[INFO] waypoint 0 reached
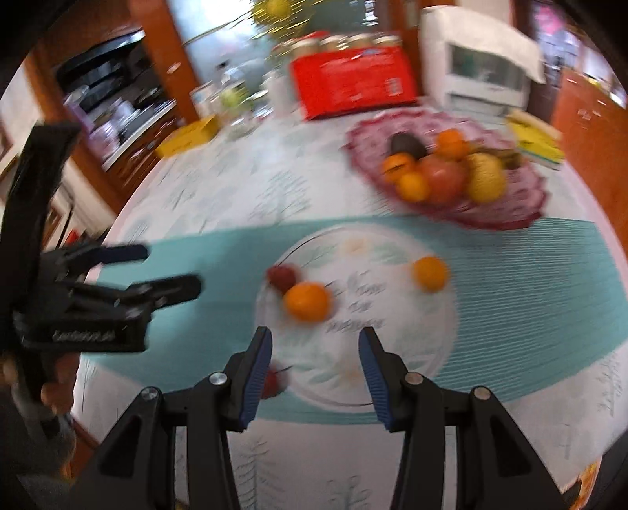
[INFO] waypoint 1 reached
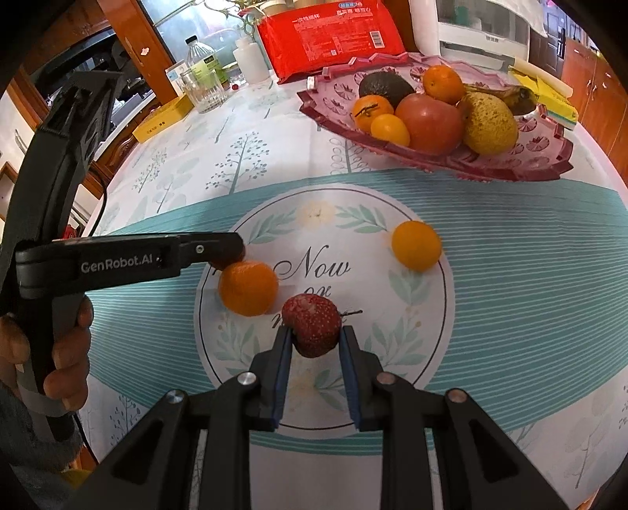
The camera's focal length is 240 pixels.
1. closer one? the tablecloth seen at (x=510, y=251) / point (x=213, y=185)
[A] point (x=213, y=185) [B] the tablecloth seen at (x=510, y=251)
B
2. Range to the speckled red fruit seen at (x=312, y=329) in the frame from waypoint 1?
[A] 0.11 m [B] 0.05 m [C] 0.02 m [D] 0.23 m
A
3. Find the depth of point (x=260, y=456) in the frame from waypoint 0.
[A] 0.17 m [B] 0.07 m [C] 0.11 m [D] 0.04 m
A
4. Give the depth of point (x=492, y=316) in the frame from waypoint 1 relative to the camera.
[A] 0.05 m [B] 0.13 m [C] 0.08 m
B
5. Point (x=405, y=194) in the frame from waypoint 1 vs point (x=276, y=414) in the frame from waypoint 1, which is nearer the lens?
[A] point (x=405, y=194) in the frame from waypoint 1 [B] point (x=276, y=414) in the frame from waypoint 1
B
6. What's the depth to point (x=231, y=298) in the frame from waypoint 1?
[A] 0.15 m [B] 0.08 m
A
